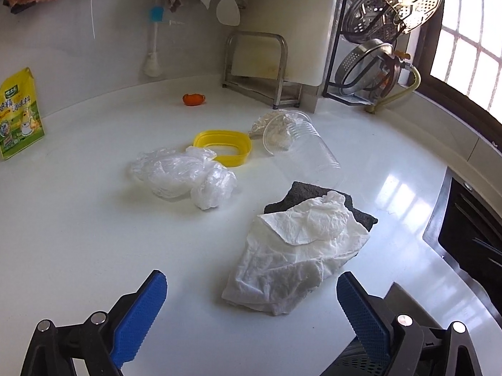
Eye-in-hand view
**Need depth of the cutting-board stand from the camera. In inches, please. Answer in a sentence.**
Along the camera's viewing axis, the cutting-board stand is 15 inches out.

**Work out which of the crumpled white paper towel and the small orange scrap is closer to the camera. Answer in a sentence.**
Measured from the camera, the closer of the crumpled white paper towel and the small orange scrap is the crumpled white paper towel.

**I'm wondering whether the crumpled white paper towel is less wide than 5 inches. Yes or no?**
yes

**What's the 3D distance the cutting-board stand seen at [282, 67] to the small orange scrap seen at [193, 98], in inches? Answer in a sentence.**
The vector from the cutting-board stand to the small orange scrap has a length of 8 inches.

